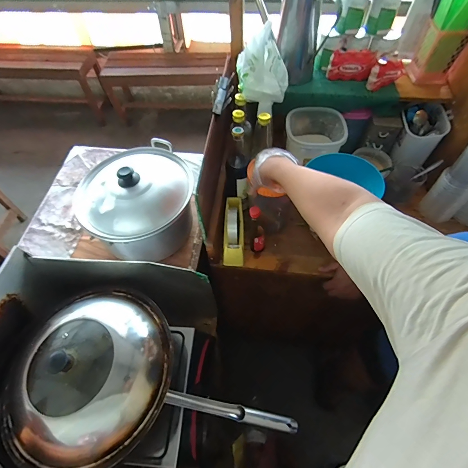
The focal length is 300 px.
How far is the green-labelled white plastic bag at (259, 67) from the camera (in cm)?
73.3
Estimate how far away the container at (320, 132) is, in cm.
86.7
